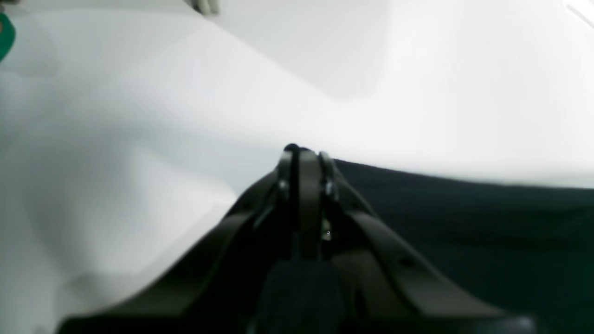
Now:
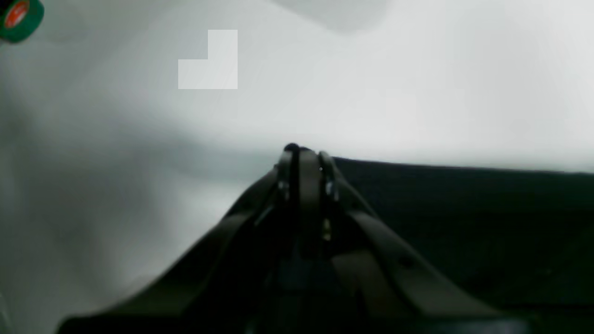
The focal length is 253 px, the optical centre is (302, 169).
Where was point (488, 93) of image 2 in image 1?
[476, 174]
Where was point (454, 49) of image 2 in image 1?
[448, 126]
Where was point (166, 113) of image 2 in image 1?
[145, 163]
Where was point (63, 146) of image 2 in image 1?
[15, 190]
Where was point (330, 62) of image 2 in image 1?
[328, 126]
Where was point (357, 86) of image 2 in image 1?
[353, 154]
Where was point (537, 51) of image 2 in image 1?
[522, 136]
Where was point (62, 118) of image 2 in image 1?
[19, 155]
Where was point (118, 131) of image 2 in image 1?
[85, 179]
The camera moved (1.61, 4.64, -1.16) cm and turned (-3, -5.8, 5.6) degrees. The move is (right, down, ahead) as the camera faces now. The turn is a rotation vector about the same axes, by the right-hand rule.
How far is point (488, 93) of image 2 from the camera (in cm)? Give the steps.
In image 1: (476, 174)
Lens distortion: small
Corrected for the turn = (476, 174) rotated by (3, 5.8, -5.6) degrees = (516, 141)
Parallax in y = 141 − 93 = 48 px
Pixels from centre = 141 − 169 = -28 px
Depth = (focal length × move down − pixels from centre × move ahead) / parallax = (253 × 4.64 − (-28) × (-1.16)) / 48 = (1173.92 − 32.48) / 48 = 1141.44 / 48 = 23.8 cm
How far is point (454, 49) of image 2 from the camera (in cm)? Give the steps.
In image 1: (448, 126)
Lens distortion: small
Corrected for the turn = (448, 126) rotated by (3, 5.8, -5.6) degrees = (480, 92)
Parallax in y = 92 − 49 = 43 px
Pixels from centre = 92 − 169 = -77 px
Depth = (focal length × move down − pixels from centre × move ahead) / parallax = (253 × 4.64 − (-77) × (-1.16)) / 43 = (1173.92 − 89.32) / 43 = 1084.6 / 43 = 25.2 cm
